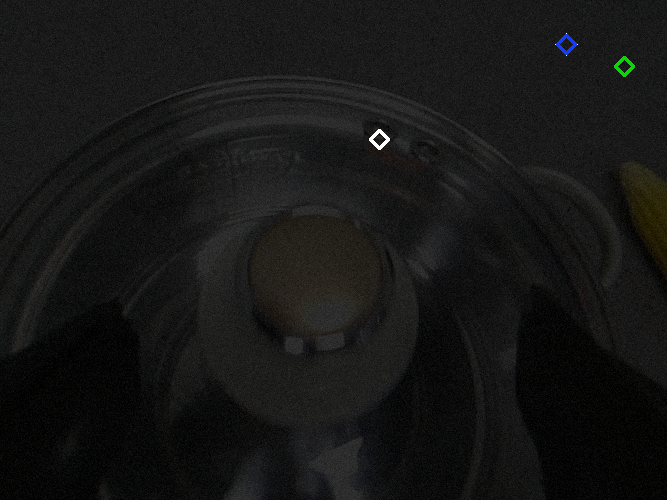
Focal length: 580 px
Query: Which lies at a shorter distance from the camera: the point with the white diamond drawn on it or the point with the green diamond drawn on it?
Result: point with the white diamond drawn on it
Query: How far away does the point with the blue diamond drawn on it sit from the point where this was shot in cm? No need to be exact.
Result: 50
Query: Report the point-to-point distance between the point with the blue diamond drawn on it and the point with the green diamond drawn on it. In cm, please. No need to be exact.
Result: 5
